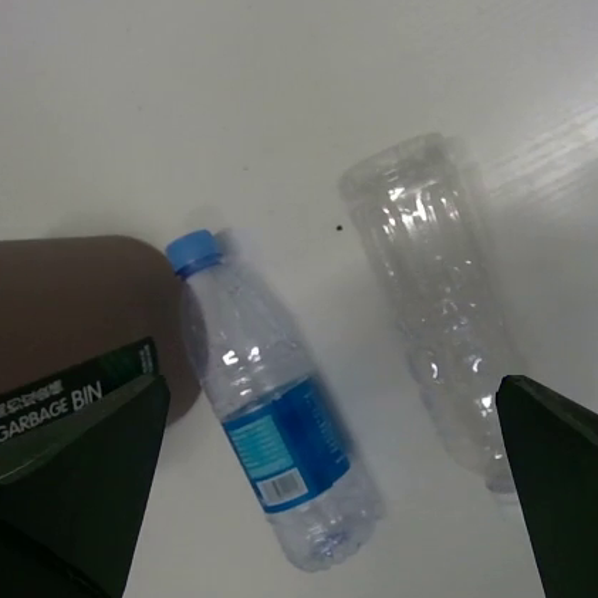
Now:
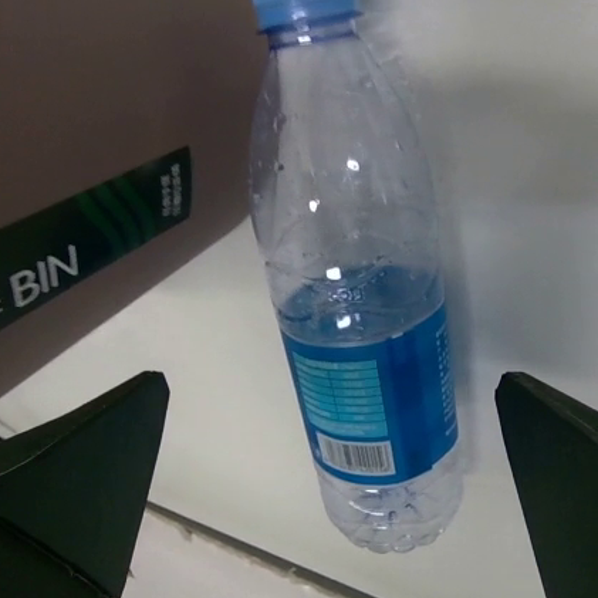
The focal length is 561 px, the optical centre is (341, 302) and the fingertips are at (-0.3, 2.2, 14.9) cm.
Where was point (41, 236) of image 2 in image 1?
[84, 374]
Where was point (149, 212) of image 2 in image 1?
[135, 369]
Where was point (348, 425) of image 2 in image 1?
[269, 465]
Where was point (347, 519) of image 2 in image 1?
[296, 549]
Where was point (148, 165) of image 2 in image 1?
[131, 344]
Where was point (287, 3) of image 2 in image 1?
[185, 258]
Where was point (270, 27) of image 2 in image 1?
[180, 269]
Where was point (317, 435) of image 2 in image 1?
[257, 485]
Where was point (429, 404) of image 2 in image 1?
[314, 438]
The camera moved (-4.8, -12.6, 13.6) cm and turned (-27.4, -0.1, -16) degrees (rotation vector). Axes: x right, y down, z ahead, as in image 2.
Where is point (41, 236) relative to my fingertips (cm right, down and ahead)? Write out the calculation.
Same point in image 1: (84, 374)
Lens distortion: small
Corrected for the turn = (84, 374) rotated by (27.4, 0.1, 16) degrees = (92, 17)
Disparity in y = 17 - 236 = -219 px
Pixels from centre = 17 - 302 = -285 px
Depth = (focal length * move down - pixels from centre * move ahead) / disparity = (561 * (-12.6) - (-285) * 13.6) / (-219) = (-7068.6 - (-3876)) / (-219) = -3192.6 / (-219) = 14.6 cm
Right of the camera = (x - centre x) * depth / focal length = (41 - 341) * 14.6 / 561 = -7.8 cm
Down from the camera = (y - centre y) * depth / focal length = (236 - 302) * 14.6 / 561 = -1.7 cm
From the fingertips = (right, down, depth) - fingertips = (-7.8, -1.7, 14.6) - (-0.3, 2.2, 14.9) = (-7.5, -3.9, -0.3) cm
Between the fingers? no
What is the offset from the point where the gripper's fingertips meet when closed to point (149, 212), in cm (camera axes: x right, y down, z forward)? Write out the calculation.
Same point in image 1: (135, 369)
Lens distortion: small
Corrected for the turn = (135, 369) rotated by (27.4, 0.1, 16) degrees = (147, 28)
Disparity in y = 28 - 212 = -184 px
Pixels from centre = 28 - 302 = -274 px
Depth = (focal length * move down - pixels from centre * move ahead) / disparity = (561 * (-12.6) - (-274) * 13.6) / (-184) = (-7068.6 - (-3726.4)) / (-184) = -3342.2 / (-184) = 18.2 cm
Right of the camera = (x - centre x) * depth / focal length = (149 - 341) * 18.2 / 561 = -6.2 cm
Down from the camera = (y - centre y) * depth / focal length = (212 - 302) * 18.2 / 561 = -2.9 cm
From the fingertips = (right, down, depth) - fingertips = (-6.2, -2.9, 18.2) - (-0.3, 2.2, 14.9) = (-5.9, -5.1, 3.3) cm
Between the fingers? no
